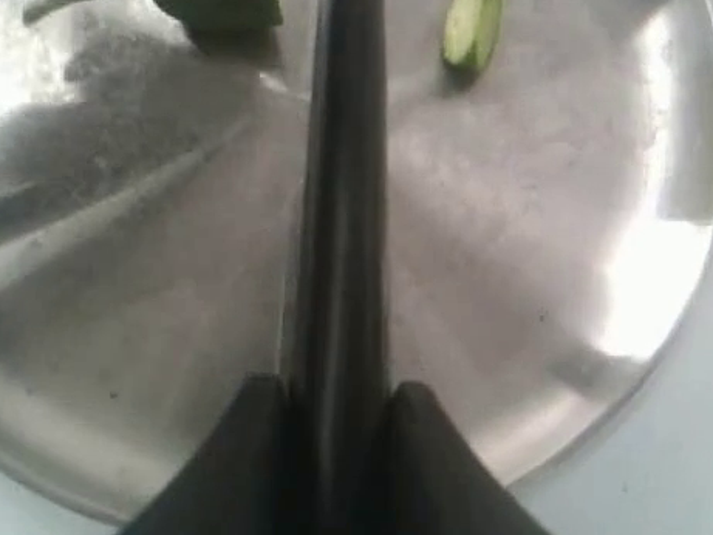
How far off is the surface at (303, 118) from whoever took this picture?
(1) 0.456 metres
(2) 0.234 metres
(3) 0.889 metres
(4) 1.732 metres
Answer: (2)
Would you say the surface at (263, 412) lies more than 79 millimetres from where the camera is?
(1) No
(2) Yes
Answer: (2)
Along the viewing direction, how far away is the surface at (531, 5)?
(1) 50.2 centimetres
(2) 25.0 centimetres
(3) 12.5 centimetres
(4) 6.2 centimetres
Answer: (2)
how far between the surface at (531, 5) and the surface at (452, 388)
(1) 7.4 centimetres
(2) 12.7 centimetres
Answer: (2)
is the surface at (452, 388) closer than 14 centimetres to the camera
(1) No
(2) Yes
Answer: (1)
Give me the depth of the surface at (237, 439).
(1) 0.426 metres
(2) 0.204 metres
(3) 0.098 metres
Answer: (3)
